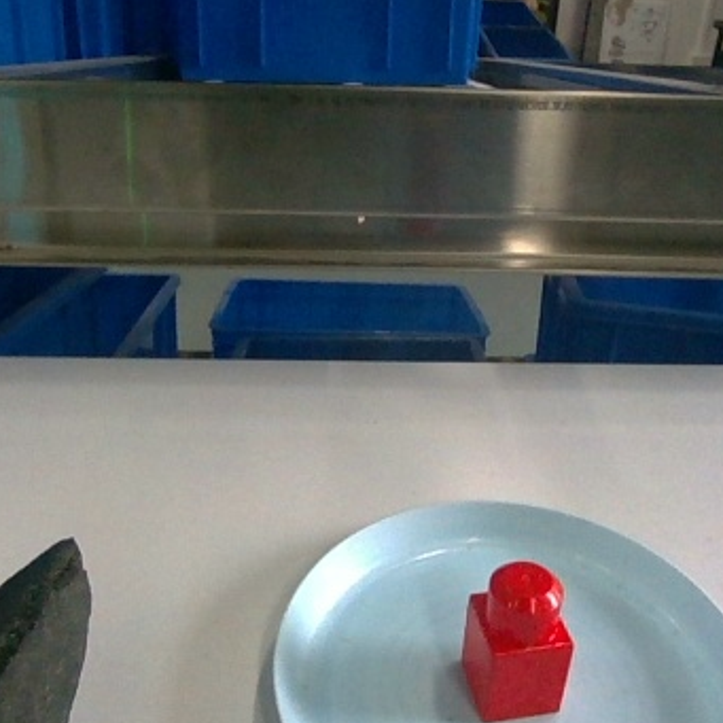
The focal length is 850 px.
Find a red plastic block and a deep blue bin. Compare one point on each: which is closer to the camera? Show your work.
Red plastic block: pixel (520, 645), depth: about 29.9 cm
Deep blue bin: pixel (594, 316), depth: about 78.7 cm
Comparison: 29.9 < 78.7
Closer to the camera: red plastic block
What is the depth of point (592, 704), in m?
0.32
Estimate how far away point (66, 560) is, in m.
0.09
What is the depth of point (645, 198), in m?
0.48
